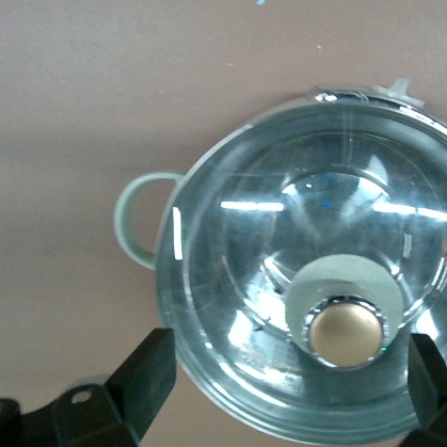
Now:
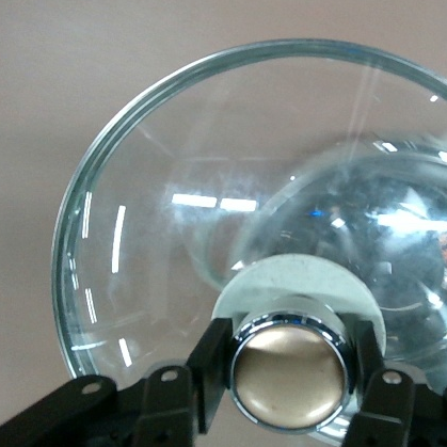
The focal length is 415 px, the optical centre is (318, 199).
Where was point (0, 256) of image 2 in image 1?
out of view
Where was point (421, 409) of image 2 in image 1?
on the gripper
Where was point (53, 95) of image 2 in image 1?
out of view
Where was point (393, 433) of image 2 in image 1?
on the gripper
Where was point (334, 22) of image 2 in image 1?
out of view
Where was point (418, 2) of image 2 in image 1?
out of view
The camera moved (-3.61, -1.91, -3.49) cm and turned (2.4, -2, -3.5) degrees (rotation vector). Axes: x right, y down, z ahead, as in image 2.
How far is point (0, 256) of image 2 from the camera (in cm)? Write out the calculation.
In image 1: out of view, so can't triangulate
Estimated depth ≈ 45.6 cm
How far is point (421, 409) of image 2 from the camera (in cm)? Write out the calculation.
In image 1: it moves with the camera, so can't triangulate
Estimated depth ≈ 11.0 cm
